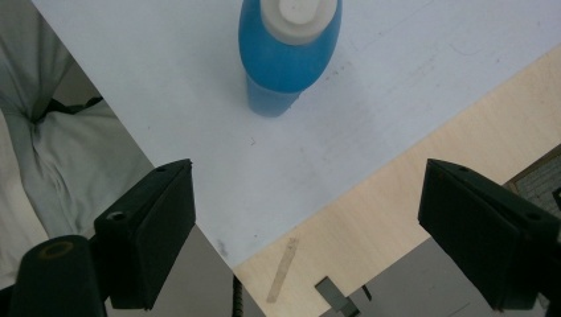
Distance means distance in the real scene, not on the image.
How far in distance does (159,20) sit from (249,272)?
0.295m

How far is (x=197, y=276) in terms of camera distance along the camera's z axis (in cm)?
102.3

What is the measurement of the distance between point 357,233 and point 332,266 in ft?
0.167

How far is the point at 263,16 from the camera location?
125 mm

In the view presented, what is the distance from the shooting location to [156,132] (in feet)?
0.990

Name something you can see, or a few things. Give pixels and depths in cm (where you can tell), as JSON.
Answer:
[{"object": "white cap", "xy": [299, 16], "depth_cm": 11.5}, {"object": "pale wooden worktop", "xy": [418, 177]}]

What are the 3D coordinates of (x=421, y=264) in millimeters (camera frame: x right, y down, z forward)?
(537, 406, 1085)

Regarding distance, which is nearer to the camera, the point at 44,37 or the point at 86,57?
the point at 86,57

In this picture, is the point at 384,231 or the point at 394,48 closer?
the point at 394,48

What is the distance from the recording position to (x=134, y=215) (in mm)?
66

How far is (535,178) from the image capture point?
106.7 centimetres

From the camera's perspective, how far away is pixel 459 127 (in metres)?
0.353

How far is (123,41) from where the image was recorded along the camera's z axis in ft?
0.957

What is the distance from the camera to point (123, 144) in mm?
415

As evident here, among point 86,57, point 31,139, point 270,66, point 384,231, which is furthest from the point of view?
point 31,139

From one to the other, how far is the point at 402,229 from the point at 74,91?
990mm

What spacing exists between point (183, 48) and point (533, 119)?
0.430m

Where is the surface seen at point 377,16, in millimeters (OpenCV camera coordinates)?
(107, -156, 314)
